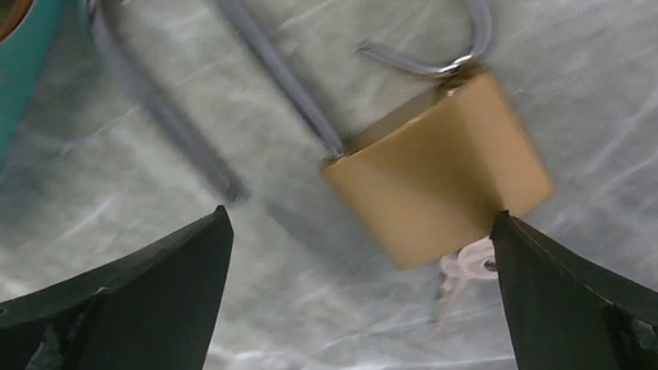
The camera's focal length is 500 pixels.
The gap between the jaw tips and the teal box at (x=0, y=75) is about 0.101 meters.
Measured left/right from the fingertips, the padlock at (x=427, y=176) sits 0.020 meters right.
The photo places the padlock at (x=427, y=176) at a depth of 0.145 meters.
